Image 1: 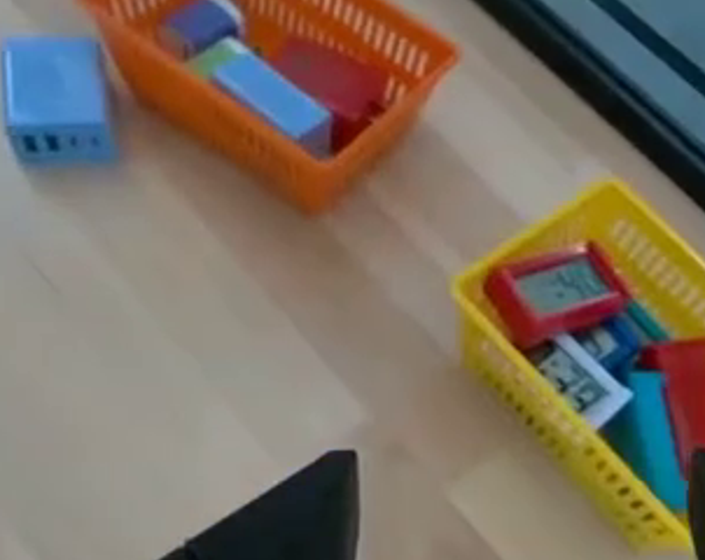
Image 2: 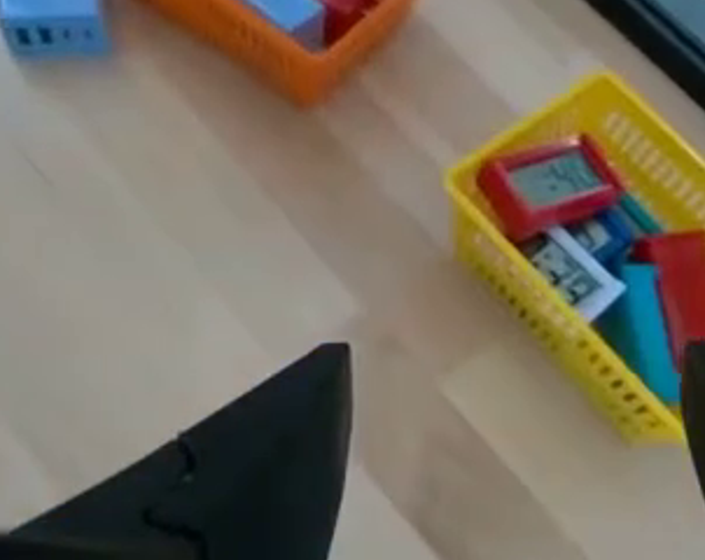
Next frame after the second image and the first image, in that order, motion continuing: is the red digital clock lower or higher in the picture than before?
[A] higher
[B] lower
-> [B]
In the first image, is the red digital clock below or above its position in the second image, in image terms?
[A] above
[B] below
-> [B]
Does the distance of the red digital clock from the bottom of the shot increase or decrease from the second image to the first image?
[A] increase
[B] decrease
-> [B]
